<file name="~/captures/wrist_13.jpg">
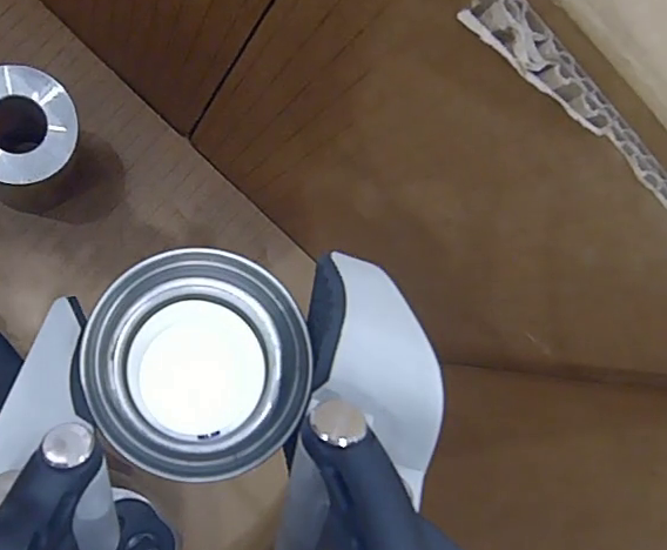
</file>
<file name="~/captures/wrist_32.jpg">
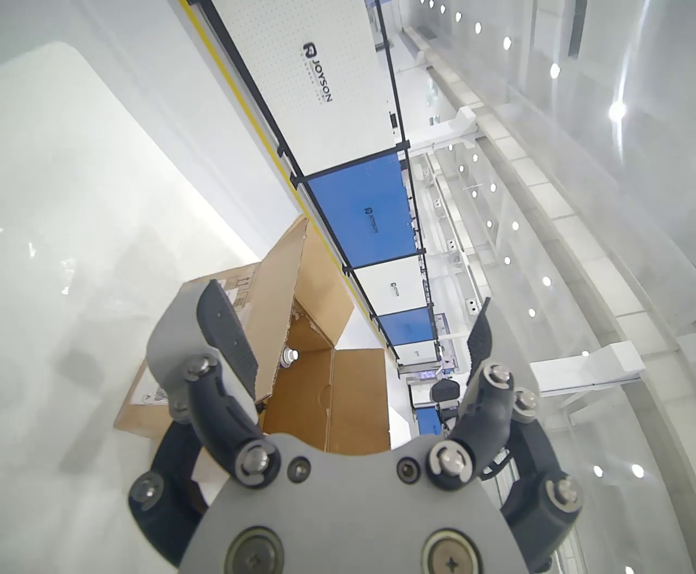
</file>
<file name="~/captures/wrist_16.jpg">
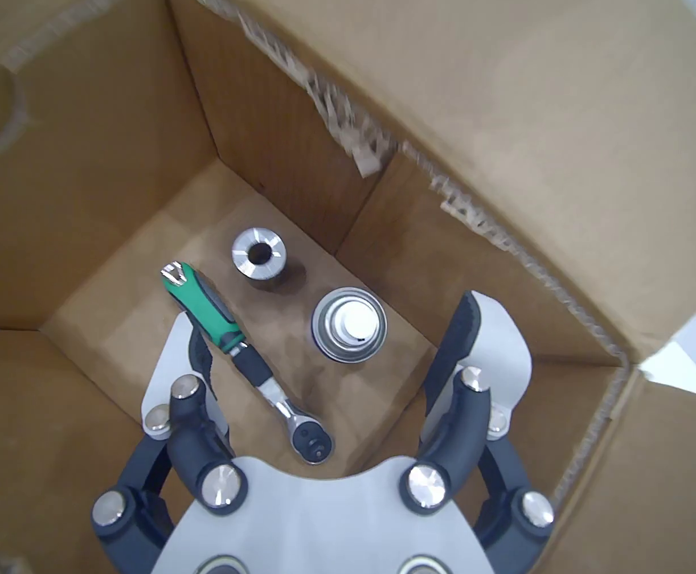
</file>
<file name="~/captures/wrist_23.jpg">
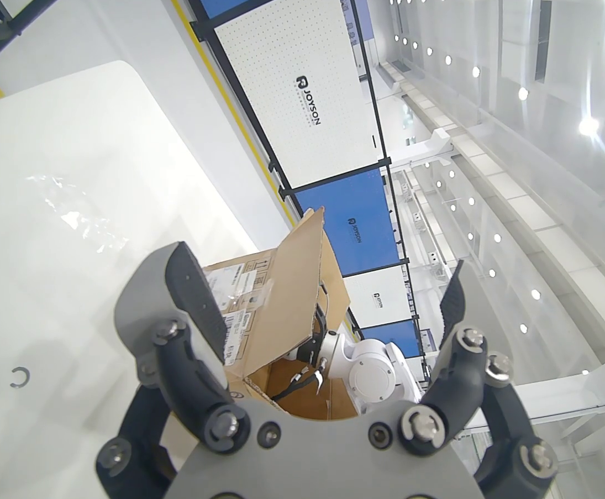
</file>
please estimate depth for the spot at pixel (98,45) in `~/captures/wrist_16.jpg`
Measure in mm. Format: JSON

{"result_mm": 116}

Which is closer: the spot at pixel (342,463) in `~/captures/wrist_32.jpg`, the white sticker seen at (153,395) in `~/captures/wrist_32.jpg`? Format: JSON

{"result": "spot at pixel (342,463) in `~/captures/wrist_32.jpg`"}

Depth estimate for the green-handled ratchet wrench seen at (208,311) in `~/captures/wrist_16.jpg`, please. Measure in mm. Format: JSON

{"result_mm": 210}

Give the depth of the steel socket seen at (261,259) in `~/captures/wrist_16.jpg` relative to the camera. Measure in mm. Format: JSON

{"result_mm": 213}

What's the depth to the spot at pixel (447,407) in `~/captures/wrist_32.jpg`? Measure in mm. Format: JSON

{"result_mm": 474}

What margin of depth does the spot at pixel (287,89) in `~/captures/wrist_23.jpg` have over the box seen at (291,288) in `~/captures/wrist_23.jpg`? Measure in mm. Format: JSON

{"result_mm": 1851}

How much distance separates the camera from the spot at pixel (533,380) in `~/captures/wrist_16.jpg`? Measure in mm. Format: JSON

{"result_mm": 161}

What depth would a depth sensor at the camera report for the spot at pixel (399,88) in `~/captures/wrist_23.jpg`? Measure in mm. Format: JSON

{"result_mm": 7322}

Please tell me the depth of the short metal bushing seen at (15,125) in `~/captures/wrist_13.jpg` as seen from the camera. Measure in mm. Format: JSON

{"result_mm": 173}

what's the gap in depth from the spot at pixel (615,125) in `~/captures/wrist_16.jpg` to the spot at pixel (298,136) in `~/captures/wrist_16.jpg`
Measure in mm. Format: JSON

{"result_mm": 46}

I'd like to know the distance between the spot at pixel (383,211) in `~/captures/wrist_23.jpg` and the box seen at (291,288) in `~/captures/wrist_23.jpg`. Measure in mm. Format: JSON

{"result_mm": 2753}

